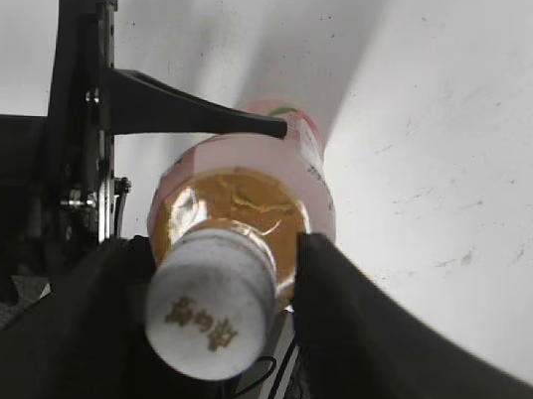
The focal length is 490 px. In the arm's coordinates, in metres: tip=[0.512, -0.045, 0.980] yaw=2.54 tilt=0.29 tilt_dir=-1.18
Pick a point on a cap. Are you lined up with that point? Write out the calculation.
Cap: pixel (213, 308)
Going straight down, the gripper lands at: (212, 271)
Error right in the picture ≈ 0.005 m
Error up in the picture ≈ 0.002 m
Picture right, in the arm's axes = (cos(yaw), sin(yaw)) = (cos(2.54), sin(2.54)) = (-0.824, 0.566)
Picture up, in the arm's axes = (-sin(yaw), cos(yaw)) = (-0.566, -0.824)
Move = error right × picture right + error up × picture up = 0.005 × (-0.824, 0.566) + 0.002 × (-0.566, -0.824) = (-0.005, 0.001) m
Target = tip + move = (0.512, -0.045) + (-0.005, 0.001) = (0.507, -0.044) m
Distance to move = √((-0.005)² + 0.001²) = 0.005 m
Lined up (within 0.02 m)? 0.005 < 0.02, so yes
